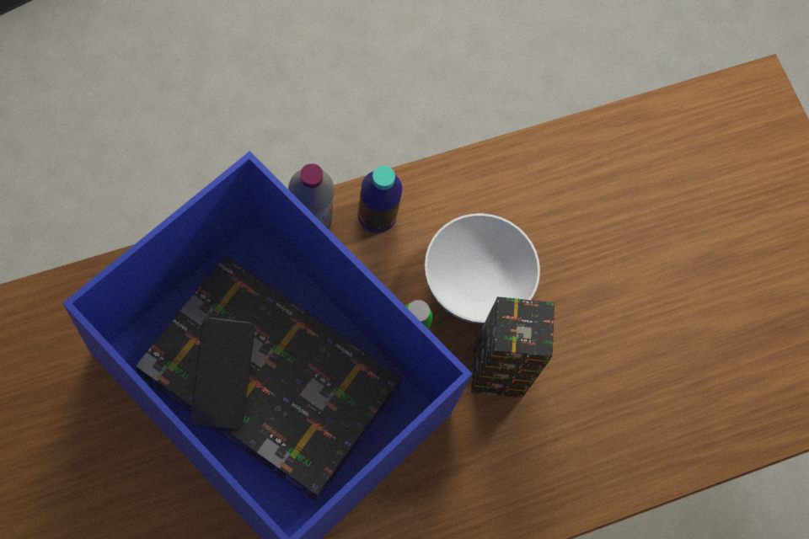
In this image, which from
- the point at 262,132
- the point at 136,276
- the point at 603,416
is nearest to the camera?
the point at 136,276

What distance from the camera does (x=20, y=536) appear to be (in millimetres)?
1601

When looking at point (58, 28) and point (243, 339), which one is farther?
point (58, 28)

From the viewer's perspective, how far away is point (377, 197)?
168.5 centimetres

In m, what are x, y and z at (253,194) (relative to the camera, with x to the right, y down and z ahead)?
(-0.204, -0.101, 1.673)

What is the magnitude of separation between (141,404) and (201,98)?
1.301m

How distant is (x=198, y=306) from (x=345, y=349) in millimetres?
205

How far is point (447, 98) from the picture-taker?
112.14 inches

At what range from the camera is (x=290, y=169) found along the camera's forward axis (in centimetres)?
275.4

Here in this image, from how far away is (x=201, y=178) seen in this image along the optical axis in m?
2.729

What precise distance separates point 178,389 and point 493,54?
1522mm

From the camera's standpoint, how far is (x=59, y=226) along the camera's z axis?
266.4 centimetres

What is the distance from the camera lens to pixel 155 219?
2.688 metres

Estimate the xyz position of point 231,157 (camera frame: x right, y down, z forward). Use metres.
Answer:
(-0.385, -0.250, 2.753)

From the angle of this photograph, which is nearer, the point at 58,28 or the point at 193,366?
the point at 193,366

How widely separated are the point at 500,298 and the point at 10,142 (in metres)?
1.565

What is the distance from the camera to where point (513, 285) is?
176.2 cm
